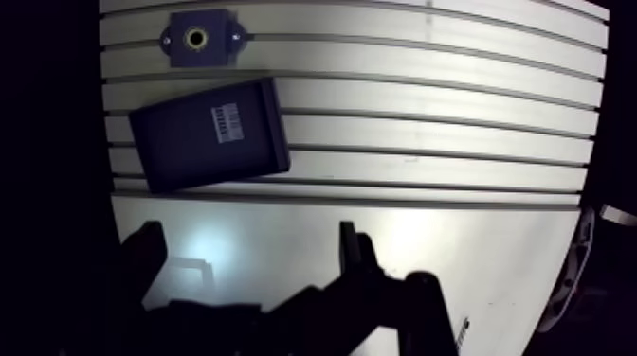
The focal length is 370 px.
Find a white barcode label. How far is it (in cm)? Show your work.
Position in the image: (227, 116)
Endpoints: (223, 105), (231, 140)
Apparent size = √((231 − 223)² + (140 − 105)²) = 36 px
Physical size ≈ 4.8 cm
Distance = focal length × physical size / apparent size = 370 × 4.8 / 36 = 49.3 cm
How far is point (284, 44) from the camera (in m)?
0.446
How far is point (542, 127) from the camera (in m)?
0.476
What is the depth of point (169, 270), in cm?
56.8
